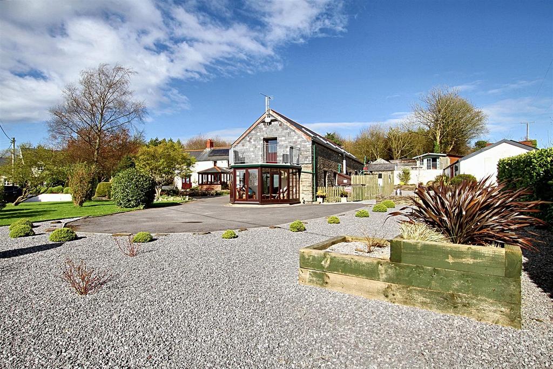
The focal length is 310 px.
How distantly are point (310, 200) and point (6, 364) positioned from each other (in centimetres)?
2032

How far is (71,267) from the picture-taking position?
5215 mm

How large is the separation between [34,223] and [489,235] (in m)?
13.5

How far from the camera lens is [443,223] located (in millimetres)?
4332

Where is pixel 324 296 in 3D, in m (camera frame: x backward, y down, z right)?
(-4.11, 1.50, 0.65)

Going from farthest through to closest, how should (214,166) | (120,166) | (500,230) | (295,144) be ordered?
(214,166) > (120,166) > (295,144) > (500,230)

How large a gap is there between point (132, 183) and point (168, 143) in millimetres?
10216

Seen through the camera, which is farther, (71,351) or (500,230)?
(500,230)

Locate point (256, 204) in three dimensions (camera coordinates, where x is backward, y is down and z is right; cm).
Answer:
(-2030, 133, -131)

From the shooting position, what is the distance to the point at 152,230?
9.61 m

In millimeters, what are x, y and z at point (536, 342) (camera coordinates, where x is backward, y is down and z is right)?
(-2939, 1516, 2501)

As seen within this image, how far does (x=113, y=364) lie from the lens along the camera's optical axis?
2688mm

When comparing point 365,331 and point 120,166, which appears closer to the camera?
point 365,331

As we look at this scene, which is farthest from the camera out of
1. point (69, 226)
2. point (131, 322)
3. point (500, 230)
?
point (69, 226)

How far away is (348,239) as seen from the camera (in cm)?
596

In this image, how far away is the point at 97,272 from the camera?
16.9ft

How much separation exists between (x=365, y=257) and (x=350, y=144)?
52.5 meters

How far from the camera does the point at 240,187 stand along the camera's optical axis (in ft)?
69.6

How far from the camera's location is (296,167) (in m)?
21.8

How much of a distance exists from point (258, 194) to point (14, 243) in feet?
45.7

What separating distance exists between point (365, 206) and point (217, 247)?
42.2 ft

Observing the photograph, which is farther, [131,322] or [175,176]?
[175,176]

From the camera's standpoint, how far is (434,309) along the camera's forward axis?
353 cm
